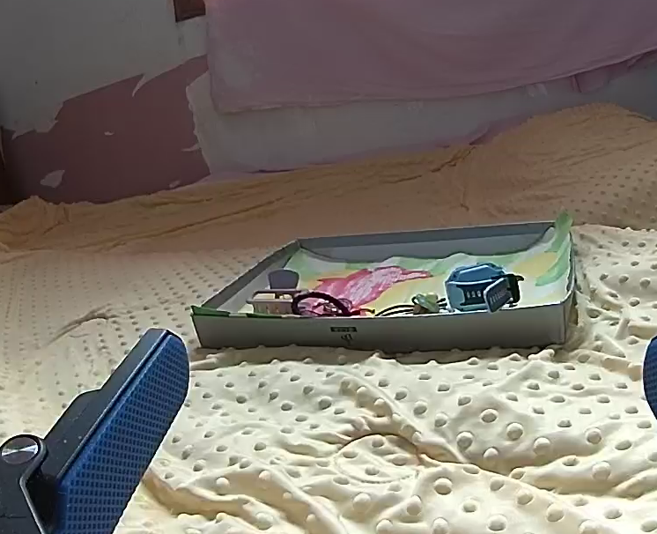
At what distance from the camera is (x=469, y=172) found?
111.8 centimetres

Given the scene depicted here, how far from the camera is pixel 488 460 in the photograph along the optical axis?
11.48 inches

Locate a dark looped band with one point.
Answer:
(320,304)

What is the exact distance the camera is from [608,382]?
32.3cm

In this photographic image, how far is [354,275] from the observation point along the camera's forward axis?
2.120 ft

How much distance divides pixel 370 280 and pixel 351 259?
9.1 centimetres

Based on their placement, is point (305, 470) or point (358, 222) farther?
point (358, 222)

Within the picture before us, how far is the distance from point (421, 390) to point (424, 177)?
0.91 m

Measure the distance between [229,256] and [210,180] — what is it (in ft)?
2.54

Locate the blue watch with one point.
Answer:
(478, 286)

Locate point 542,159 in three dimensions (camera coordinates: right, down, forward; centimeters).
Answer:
(39.1, -19.1, 92.6)

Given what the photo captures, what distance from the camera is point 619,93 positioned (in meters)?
1.16

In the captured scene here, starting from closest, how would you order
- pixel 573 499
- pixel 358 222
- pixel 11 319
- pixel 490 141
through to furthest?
pixel 573 499 < pixel 11 319 < pixel 358 222 < pixel 490 141

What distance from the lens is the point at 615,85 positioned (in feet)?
3.78

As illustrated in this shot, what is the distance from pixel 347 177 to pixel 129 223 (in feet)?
1.94

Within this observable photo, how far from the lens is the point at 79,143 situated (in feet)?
5.43

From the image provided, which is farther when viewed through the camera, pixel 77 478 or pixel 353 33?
pixel 353 33

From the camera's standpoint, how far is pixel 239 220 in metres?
1.22

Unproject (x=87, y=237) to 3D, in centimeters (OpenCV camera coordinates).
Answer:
(-64.0, -5.7, 133.6)
